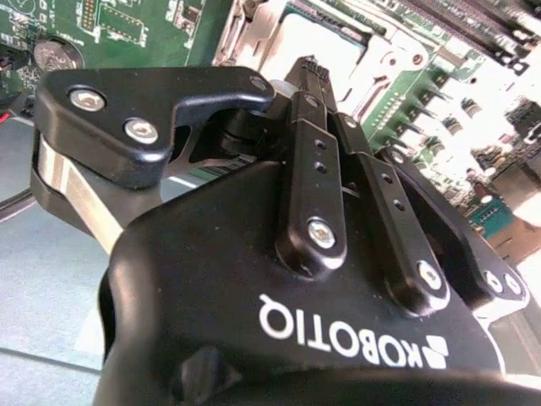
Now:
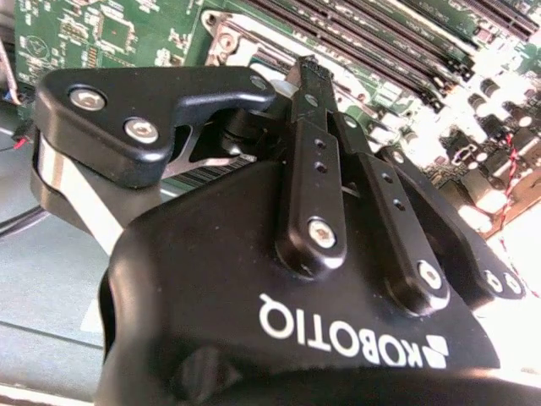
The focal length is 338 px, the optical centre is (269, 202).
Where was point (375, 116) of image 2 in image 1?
[432, 83]
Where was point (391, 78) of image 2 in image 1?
[459, 31]
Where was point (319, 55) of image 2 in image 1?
[370, 4]
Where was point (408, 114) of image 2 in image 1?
[473, 81]
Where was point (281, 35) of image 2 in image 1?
out of view
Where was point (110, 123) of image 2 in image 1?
on the gripper
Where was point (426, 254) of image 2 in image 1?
on the gripper
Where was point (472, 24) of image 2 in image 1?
out of view
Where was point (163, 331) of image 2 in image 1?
on the gripper
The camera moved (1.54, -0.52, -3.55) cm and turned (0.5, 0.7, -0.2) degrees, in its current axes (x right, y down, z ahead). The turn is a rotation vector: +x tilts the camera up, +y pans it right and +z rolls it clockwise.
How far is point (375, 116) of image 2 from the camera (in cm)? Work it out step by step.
In image 1: (432, 83)
Lens distortion: small
With the camera's turn undone = (432, 83) rotated by (-0.5, -0.7, 0.2) degrees = (427, 88)
Parallax in x = 427 − 375 = 52 px
Pixels from centre = 427 − 269 = 158 px
Depth = (focal length × move right − pixels from centre × move ahead) ÷ parallax = (338 × 1.54 − 158 × (-3.55)) ÷ 52 = (520.52 − (-560.9)) ÷ 52 = 1081.42 ÷ 52 = 20.8 cm
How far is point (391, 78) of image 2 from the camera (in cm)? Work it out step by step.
In image 1: (459, 31)
Lens distortion: small
With the camera's turn undone = (459, 31) rotated by (-0.5, -0.7, 0.2) degrees = (453, 36)
Parallax in x = 453 − 391 = 62 px
Pixels from centre = 453 − 269 = 184 px
Depth = (focal length × move right − pixels from centre × move ahead) ÷ parallax = (338 × 1.54 − 184 × (-3.55)) ÷ 62 = (520.52 − (-653.2)) ÷ 62 = 1173.72 ÷ 62 = 18.9 cm
